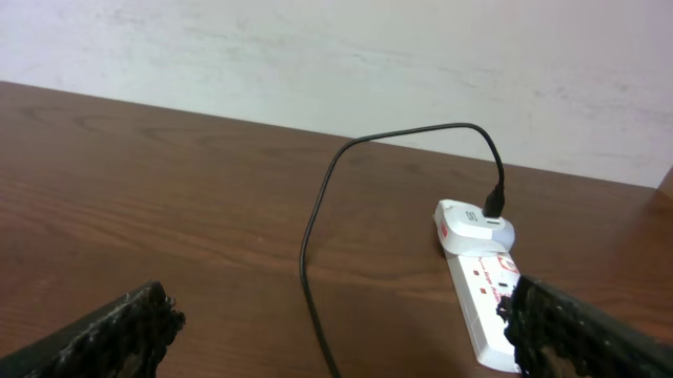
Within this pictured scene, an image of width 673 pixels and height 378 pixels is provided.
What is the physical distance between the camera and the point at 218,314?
27.8 cm

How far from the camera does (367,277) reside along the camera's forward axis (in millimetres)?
335

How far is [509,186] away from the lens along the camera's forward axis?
54.7 cm

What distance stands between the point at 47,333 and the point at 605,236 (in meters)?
0.62

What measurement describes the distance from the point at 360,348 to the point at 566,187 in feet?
1.63

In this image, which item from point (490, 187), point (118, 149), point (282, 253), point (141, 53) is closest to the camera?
point (282, 253)

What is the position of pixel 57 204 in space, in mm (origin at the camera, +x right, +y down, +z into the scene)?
(-298, 18, 365)

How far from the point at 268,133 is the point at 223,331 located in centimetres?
38.4

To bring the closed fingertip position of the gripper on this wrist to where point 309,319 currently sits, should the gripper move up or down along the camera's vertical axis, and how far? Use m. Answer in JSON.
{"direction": "down", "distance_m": 0.076}

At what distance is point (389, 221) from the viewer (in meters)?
0.42

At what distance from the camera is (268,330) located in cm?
27.2

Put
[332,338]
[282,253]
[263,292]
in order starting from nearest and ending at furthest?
1. [332,338]
2. [263,292]
3. [282,253]

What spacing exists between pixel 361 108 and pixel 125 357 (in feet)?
1.83

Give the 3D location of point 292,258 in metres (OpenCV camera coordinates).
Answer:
(-0.041, 0.072, 0.344)

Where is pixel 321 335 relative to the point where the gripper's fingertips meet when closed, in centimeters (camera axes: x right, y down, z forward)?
(-0.9, 8.4, 17.9)

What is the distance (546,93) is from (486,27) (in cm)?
15.4

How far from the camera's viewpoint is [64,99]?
1.973 ft

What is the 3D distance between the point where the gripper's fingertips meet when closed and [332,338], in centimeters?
19.9

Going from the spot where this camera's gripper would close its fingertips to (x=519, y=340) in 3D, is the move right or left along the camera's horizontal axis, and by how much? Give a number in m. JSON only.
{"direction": "right", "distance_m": 0.049}

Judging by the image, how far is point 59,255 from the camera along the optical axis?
306 mm

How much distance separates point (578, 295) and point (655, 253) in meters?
0.19

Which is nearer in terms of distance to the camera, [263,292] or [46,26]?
[263,292]

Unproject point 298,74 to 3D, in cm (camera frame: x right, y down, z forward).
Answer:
(-5.9, -19.1, 57.2)

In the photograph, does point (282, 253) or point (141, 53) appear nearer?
point (282, 253)

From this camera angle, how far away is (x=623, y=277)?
0.40 m

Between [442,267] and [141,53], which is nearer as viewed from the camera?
[442,267]

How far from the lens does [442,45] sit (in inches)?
21.02
